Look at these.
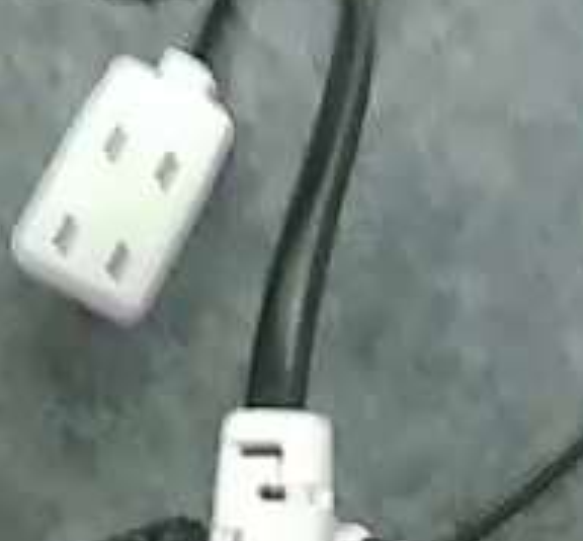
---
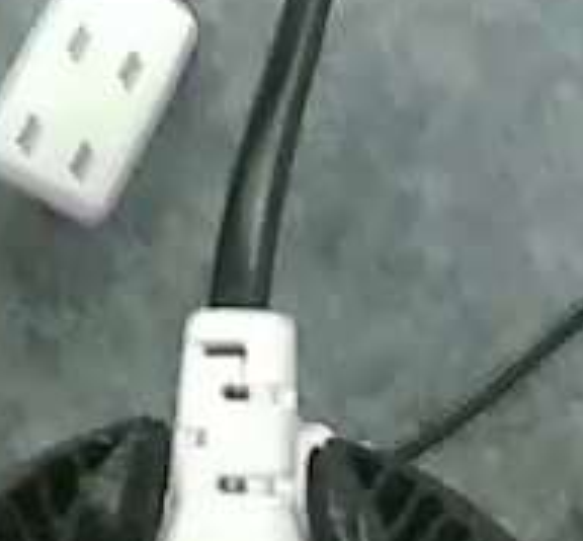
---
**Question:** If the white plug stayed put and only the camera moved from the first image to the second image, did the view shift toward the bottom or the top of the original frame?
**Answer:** the bottom

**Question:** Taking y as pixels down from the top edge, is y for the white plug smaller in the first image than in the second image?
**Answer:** no

